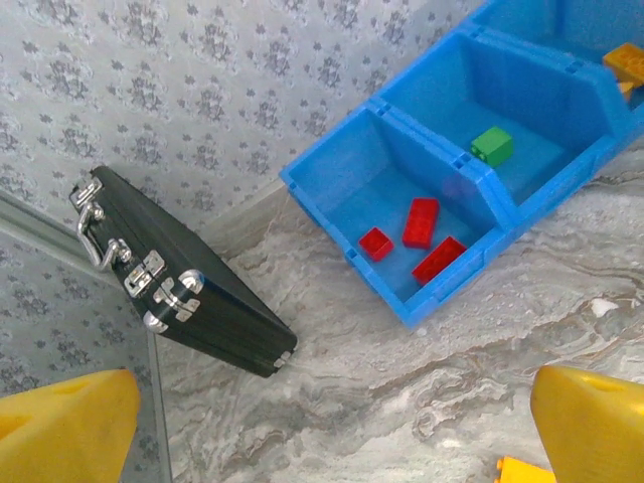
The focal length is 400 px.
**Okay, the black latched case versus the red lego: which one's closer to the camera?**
the black latched case

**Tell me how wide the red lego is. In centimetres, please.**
roughly 3.6 cm

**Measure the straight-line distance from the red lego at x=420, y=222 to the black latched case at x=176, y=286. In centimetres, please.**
roughly 29.8 cm

